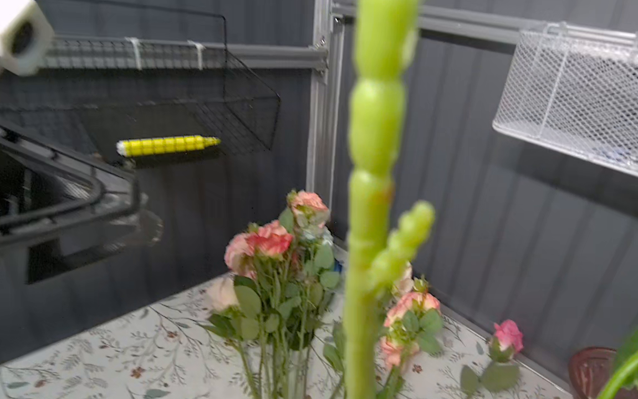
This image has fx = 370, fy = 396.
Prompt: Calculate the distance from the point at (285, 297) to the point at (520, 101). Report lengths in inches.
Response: 17.3

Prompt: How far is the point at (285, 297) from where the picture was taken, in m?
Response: 0.623

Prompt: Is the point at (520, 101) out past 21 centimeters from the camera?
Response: Yes

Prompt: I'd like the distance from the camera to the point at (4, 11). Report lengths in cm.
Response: 21.0

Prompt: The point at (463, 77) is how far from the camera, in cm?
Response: 60.7

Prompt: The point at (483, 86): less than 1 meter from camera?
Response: Yes

